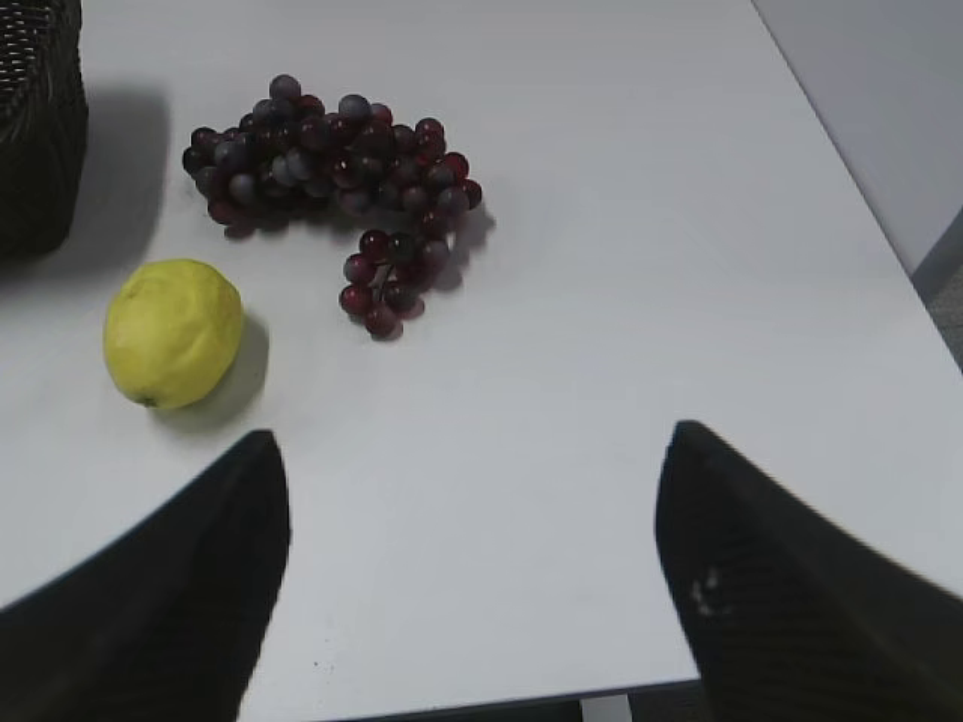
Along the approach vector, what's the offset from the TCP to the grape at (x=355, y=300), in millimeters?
271 millimeters
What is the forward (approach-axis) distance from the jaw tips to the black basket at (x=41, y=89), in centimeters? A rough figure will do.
31 centimeters
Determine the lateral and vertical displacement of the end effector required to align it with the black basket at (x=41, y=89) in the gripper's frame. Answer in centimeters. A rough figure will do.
22 centimeters left and 3 centimeters up
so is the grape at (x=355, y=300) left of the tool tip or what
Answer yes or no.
yes
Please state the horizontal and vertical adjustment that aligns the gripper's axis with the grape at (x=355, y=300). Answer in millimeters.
61 millimeters left and 75 millimeters down
